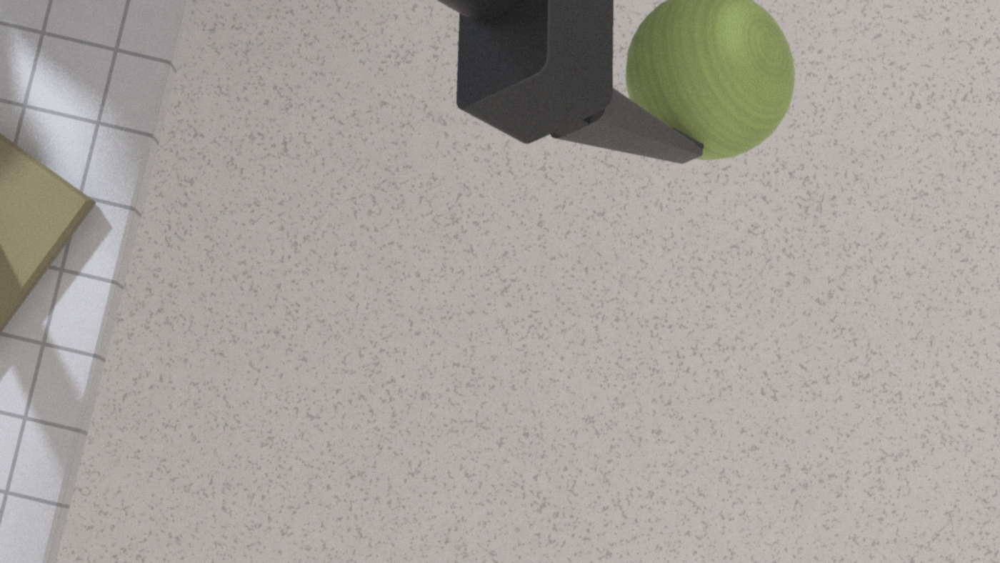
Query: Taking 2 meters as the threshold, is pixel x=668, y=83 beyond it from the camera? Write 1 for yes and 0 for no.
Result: 0
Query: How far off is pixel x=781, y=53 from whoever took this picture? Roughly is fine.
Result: ~1.3 meters
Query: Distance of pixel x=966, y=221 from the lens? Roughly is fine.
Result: ~2.2 meters
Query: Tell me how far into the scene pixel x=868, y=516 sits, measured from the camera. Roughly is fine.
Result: ~2.2 meters
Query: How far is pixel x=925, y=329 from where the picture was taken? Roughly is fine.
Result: ~2.2 meters
